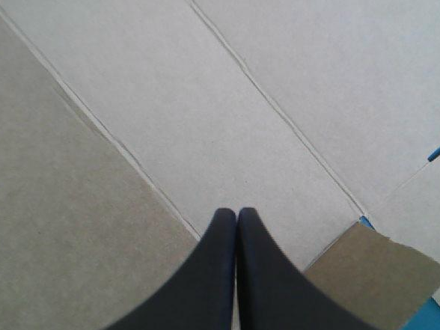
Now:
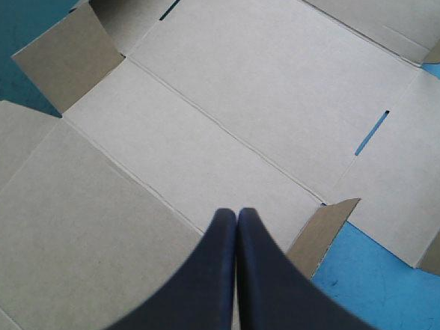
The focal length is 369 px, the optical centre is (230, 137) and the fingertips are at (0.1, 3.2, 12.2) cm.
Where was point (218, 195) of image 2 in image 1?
[222, 178]
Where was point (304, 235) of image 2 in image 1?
[328, 255]
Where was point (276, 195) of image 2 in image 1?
[303, 193]
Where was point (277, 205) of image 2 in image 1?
[302, 207]
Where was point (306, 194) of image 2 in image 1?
[344, 199]
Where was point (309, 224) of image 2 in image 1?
[337, 242]
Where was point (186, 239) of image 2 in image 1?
[167, 232]
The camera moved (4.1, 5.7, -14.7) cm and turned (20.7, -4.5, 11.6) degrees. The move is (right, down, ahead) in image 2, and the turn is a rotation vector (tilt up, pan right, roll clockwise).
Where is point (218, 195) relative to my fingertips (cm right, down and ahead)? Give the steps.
In image 1: (222, 178)
Lens distortion: small
Without the rotation = (222, 178) rotated by (-20.7, 4.5, -11.6) degrees = (276, 322)
Shift in y = 322 - 195 = 127 px
Pixels from centre = 322 - 137 = 185 px
Depth = (focal length × move down - pixels from centre × move ahead) / shift = (369 × 5.7 - 185 × (-14.7)) / 127 = (2103.3 - (-2719.5)) / 127 = 4822.8 / 127 = 38.0 cm
Right of the camera = (x - centre x) × depth / focal length = (218 - 230) × 38.0 / 369 = -1.2 cm
Down from the camera = (y - centre y) × depth / focal length = (195 - 137) × 38.0 / 369 = 6.0 cm
Offset = (right, down, depth) - fingertips = (-1.2, 6.0, 38.0) - (0.1, 3.2, 12.2) = (-1.3, 2.8, 25.8) cm
Between the fingers? no
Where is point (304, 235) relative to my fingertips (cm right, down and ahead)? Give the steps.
In image 1: (328, 255)
Lens distortion: small
Without the rotation = (328, 255) rotated by (-20.7, 4.5, -11.6) degrees = (427, 402)
Shift in y = 402 - 235 = 167 px
Pixels from centre = 402 - 137 = 265 px
Depth = (focal length × move down - pixels from centre × move ahead) / shift = (369 × 5.7 - 265 × (-14.7)) / 167 = (2103.3 - (-3895.5)) / 167 = 5998.8 / 167 = 35.9 cm
Right of the camera = (x - centre x) × depth / focal length = (304 - 230) × 35.9 / 369 = 7.2 cm
Down from the camera = (y - centre y) × depth / focal length = (235 - 137) × 35.9 / 369 = 9.5 cm
Offset = (right, down, depth) - fingertips = (7.2, 9.5, 35.9) - (0.1, 3.2, 12.2) = (7.1, 6.3, 23.7) cm
Between the fingers? no
